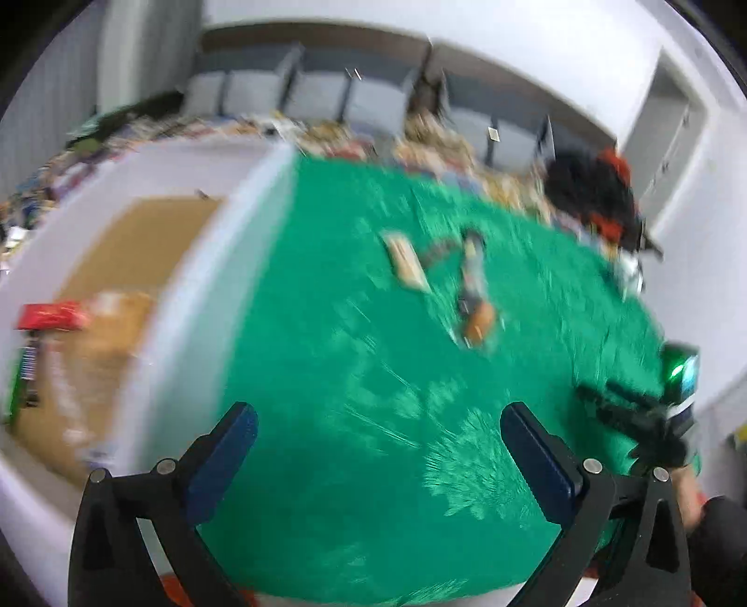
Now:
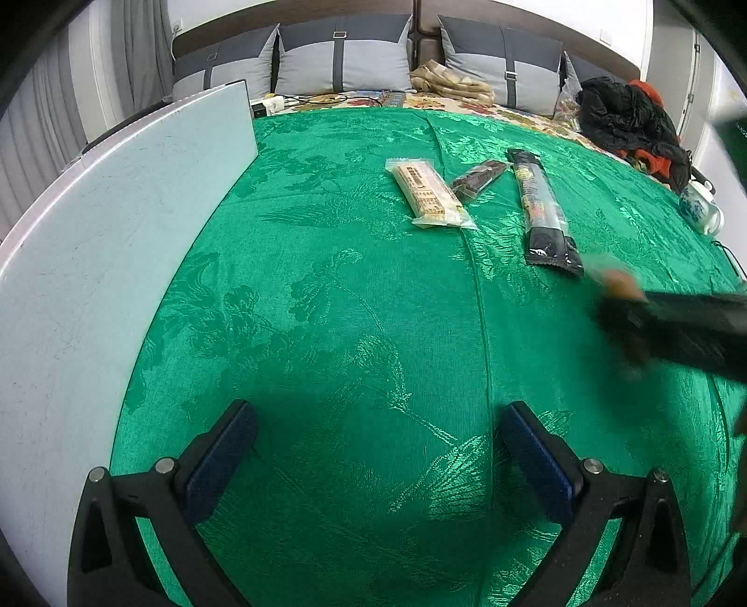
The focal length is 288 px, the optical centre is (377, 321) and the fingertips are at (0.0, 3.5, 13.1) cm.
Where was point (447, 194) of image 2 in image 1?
[416, 264]
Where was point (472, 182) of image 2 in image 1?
[432, 257]
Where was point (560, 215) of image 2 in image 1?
[484, 282]
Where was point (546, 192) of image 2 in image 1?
[479, 266]
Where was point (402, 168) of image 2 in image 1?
[392, 242]
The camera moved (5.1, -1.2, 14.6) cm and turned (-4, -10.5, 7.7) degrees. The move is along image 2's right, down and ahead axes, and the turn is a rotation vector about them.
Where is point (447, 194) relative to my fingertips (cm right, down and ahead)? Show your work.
Match in image 1: (416, 264)
Lens distortion: too large to triangulate
Depth by eye ≈ 18.4 cm
Right of the camera ≈ 4.9 cm
Down from the camera ≈ -8.9 cm
Offset = (right, down, depth) − fingertips = (4.9, -8.9, 18.4) − (0.0, 3.5, 13.1) = (4.9, -12.4, 5.3) cm
Between the fingers? no
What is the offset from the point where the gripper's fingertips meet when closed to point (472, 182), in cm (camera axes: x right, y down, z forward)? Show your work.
Match in image 1: (432, 257)
Lens distortion: too large to triangulate
Depth by eye ≈ 19.8 cm
Right of the camera ≈ 7.5 cm
Down from the camera ≈ -10.9 cm
Offset = (right, down, depth) − fingertips = (7.5, -10.9, 19.8) − (0.0, 3.5, 13.1) = (7.5, -14.4, 6.7) cm
Between the fingers? no
